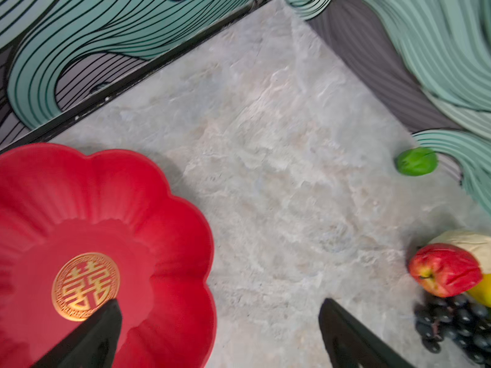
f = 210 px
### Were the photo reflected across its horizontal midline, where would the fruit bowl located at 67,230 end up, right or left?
Left

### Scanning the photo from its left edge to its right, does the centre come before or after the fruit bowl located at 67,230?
After

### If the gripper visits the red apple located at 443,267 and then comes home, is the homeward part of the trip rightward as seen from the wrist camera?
No

